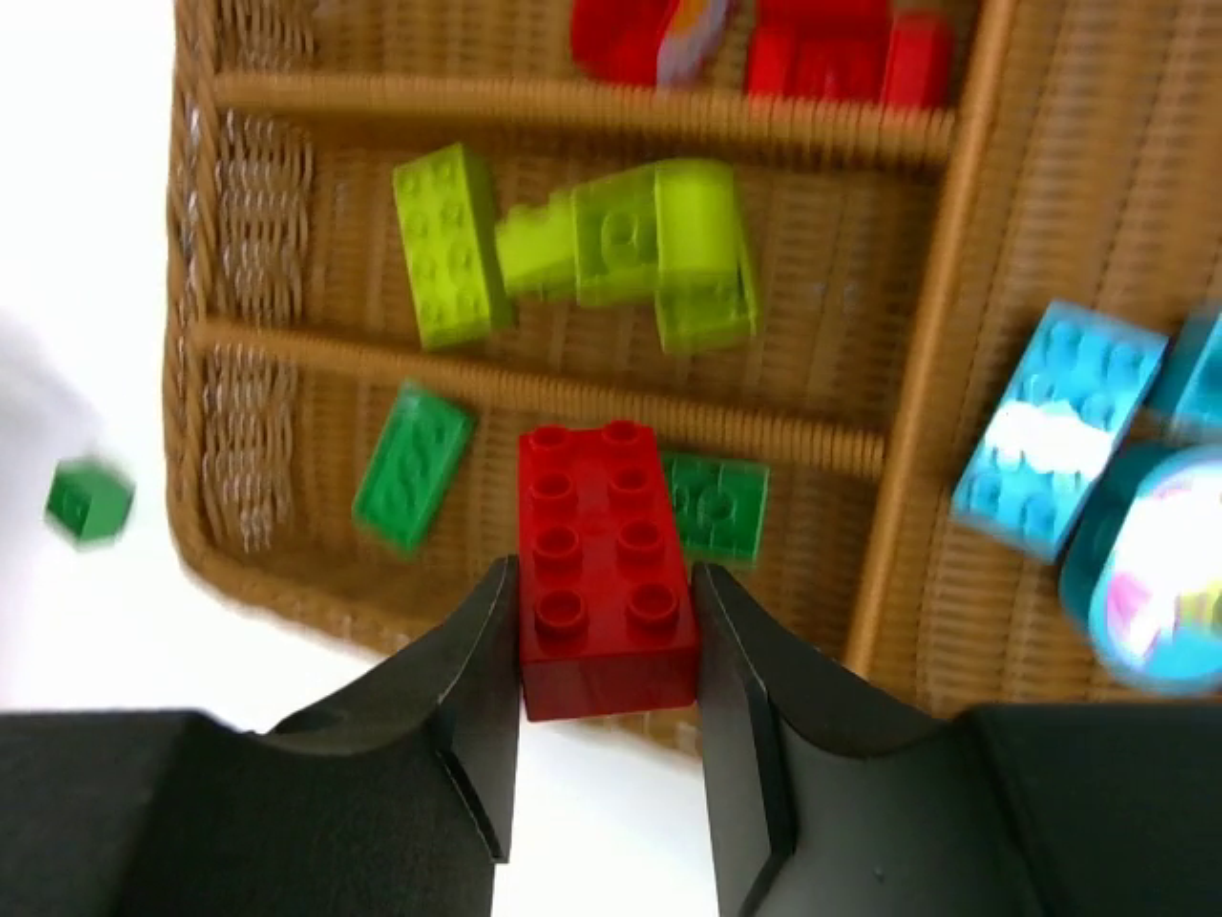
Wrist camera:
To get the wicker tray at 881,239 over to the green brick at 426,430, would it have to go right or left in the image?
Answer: Left
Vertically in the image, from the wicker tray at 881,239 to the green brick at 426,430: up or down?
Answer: Down
